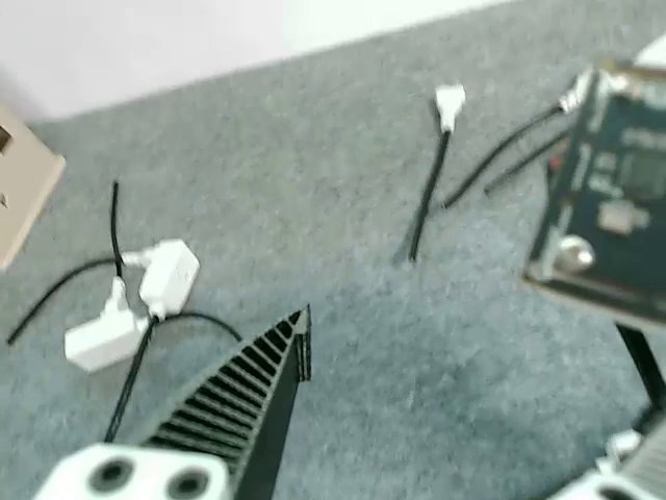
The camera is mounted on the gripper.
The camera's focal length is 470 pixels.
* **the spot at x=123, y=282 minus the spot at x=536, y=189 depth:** 5 centimeters
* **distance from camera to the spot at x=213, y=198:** 39 centimeters
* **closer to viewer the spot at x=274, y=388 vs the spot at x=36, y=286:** the spot at x=274, y=388
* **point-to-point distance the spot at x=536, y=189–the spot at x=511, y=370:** 13 centimeters
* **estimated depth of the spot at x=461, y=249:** 30 centimeters
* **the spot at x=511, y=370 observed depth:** 26 centimeters
